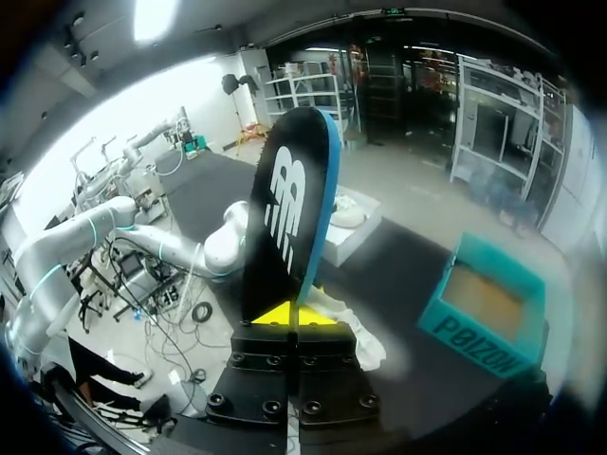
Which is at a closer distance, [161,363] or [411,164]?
[161,363]

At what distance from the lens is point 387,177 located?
254.4 cm

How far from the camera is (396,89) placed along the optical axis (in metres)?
3.683

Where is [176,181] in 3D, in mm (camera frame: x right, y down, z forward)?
(-1153, -464, 1637)

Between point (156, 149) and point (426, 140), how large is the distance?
18.960 ft

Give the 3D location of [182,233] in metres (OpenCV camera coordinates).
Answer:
(-0.627, 0.021, 0.972)

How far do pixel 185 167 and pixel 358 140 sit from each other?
294.8cm

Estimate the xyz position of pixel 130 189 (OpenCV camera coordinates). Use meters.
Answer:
(-3.475, -0.851, 3.043)

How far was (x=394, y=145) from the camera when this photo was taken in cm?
335.9

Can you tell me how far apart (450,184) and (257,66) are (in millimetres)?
5014

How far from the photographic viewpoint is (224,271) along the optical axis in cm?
54.1

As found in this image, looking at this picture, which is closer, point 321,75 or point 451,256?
point 451,256

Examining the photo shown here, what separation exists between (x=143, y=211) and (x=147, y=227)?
291.5 cm

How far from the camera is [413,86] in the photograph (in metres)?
3.040

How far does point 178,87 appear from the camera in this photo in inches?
114.16

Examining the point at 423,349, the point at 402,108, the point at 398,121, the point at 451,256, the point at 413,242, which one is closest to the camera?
the point at 423,349

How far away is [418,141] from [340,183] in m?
2.524

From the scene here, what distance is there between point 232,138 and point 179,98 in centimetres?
176.0

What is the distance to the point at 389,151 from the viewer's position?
318.6cm

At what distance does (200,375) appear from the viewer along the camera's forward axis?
1028mm

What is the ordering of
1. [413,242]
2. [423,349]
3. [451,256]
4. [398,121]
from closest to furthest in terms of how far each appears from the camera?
1. [423,349]
2. [451,256]
3. [413,242]
4. [398,121]

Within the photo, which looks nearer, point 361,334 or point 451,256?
point 361,334

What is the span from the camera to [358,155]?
3183 mm
